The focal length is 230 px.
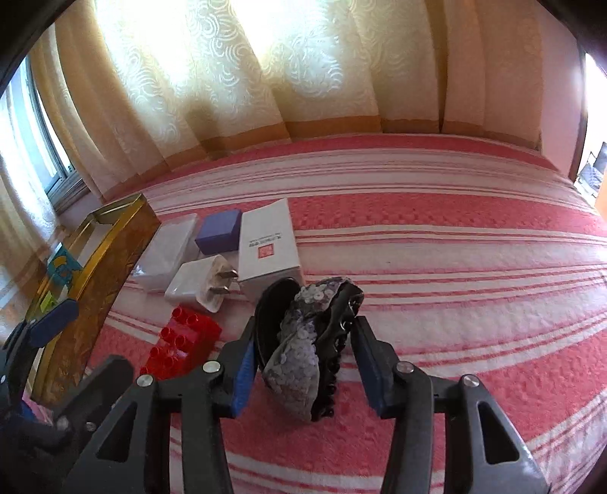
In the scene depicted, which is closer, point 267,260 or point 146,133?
point 267,260

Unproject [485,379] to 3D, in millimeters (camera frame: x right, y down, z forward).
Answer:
(99, 66, 88)

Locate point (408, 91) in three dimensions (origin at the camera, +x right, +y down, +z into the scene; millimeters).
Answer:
(153, -257, 256)

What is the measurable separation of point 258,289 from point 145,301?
0.408 feet

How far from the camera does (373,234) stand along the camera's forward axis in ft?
0.579

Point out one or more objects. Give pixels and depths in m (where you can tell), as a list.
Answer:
- sequined hair clip [303, 342]: 0.094 m
- gold tin [99, 266]
- white box [267, 243]: 0.154 m

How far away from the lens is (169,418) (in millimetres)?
61

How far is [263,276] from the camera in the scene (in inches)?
5.39

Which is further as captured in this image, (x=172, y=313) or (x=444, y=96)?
(x=444, y=96)

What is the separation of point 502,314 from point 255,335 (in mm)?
152

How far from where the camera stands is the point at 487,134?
27.1 cm

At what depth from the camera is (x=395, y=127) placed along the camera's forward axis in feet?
1.026

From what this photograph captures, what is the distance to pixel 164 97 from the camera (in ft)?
0.871

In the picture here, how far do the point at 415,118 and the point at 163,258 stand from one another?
39.2 centimetres

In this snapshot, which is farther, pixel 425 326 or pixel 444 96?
pixel 444 96

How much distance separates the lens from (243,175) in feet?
0.978

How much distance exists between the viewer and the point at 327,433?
3.67 inches

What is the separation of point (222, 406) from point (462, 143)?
0.412 meters
